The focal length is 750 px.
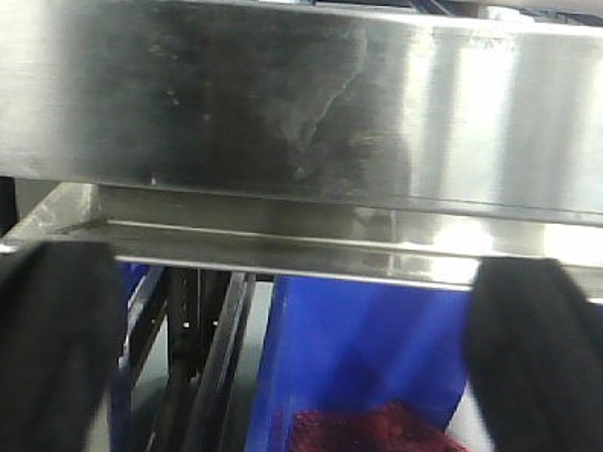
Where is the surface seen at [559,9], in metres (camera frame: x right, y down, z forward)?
(0.165, -0.138, 0.476)

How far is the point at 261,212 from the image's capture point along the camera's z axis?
0.948 feet

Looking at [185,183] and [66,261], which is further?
[185,183]

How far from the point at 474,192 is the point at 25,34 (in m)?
0.16

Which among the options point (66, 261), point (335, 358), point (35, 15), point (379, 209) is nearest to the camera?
point (66, 261)

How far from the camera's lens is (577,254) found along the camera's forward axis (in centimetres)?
29.1

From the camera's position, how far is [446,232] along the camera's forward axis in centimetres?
29.2

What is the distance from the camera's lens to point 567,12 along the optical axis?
472mm

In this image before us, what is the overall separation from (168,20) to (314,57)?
0.161 ft

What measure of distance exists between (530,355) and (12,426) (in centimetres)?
5.8

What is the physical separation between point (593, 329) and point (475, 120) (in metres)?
0.17

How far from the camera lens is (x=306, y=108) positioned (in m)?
0.25

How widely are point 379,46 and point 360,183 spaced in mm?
48

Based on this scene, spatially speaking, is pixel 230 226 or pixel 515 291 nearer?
pixel 515 291

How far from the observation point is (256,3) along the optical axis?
236 mm

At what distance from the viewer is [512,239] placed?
0.29 metres

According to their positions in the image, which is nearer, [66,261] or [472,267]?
[66,261]

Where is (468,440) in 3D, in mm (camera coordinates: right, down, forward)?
(178, 227, 847)

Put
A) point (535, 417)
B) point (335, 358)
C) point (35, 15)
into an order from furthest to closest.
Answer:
point (335, 358)
point (35, 15)
point (535, 417)

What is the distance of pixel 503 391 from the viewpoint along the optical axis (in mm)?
98

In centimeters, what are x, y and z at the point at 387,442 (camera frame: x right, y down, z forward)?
(9.4, 23.5, 86.8)

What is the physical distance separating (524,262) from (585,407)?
3.0 centimetres

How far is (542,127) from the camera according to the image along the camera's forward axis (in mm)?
254
